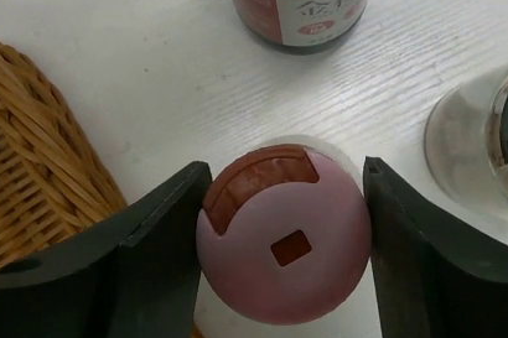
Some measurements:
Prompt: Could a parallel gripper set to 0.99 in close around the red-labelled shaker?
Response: Nope

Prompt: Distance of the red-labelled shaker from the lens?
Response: Approx. 4.6 in

